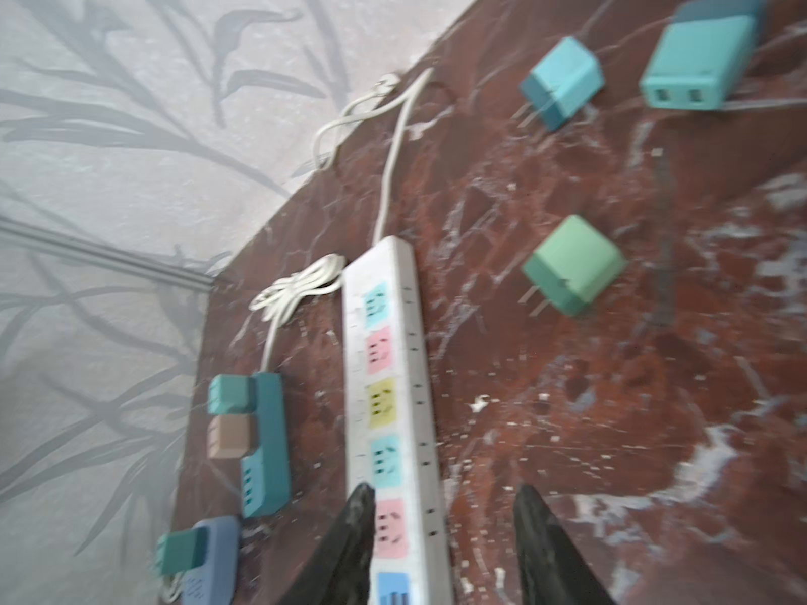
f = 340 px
Rotating the picture 90 degrees counterclockwise, which would sit farther right, the teal plug near (705, 47) or the green plug near (578, 261)? Answer in JSON.
Answer: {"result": "the green plug"}
From this camera angle, which side of the green plug near (578, 261) should you search to find the teal plug near (705, 47): right or left? Answer in JSON.
Answer: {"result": "right"}
Suppose the frame were flipped horizontally; would the teal plug near (705, 47) then be leftward of the white power strip near (393, 459)? Answer in JSON.
Answer: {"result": "yes"}
If the camera image is displayed rotated a half-turn, which side, left or right, would the white power strip near (393, 459) be on relative to the green plug near (578, 261)? Answer in JSON.
Answer: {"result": "right"}
Treating the image as a 2D array with row 0 at the bottom, is the teal plug near (705, 47) in a lower-numbered row than the white power strip near (393, 459)? Answer in JSON.
Answer: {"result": "no"}
